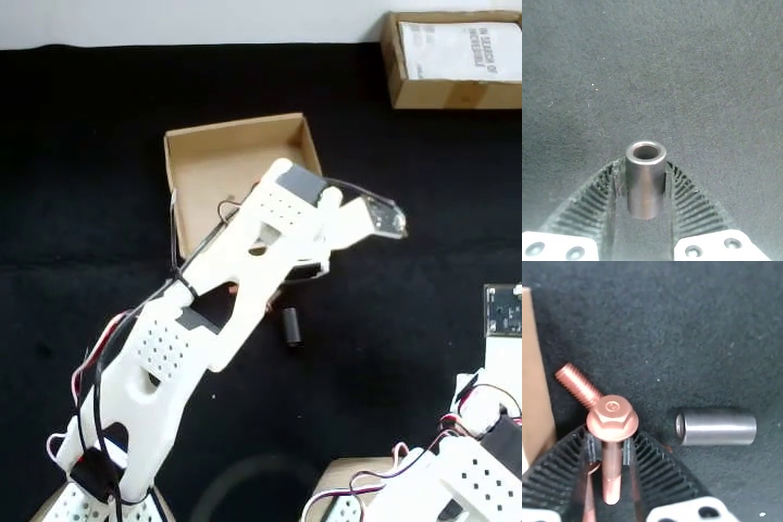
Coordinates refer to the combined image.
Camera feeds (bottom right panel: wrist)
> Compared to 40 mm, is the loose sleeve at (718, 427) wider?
Nope.
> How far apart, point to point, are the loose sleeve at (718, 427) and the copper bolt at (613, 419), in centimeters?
About 4.7 cm.
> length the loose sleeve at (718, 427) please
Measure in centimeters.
About 3.5 cm.
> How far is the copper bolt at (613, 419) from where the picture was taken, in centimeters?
About 10.4 cm.
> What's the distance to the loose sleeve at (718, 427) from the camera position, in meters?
About 0.118 m.
